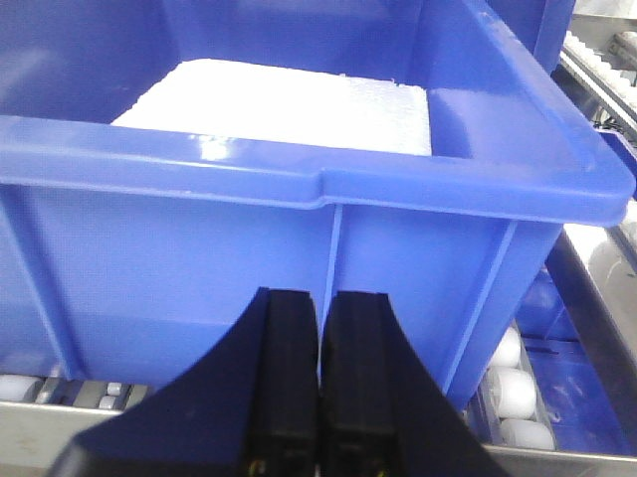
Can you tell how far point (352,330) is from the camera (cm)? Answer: about 9.6 centimeters
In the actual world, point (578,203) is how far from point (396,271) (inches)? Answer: about 3.1 inches
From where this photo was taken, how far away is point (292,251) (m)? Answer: about 0.211 meters
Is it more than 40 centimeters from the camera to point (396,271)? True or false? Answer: false
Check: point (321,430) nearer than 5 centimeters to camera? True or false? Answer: false
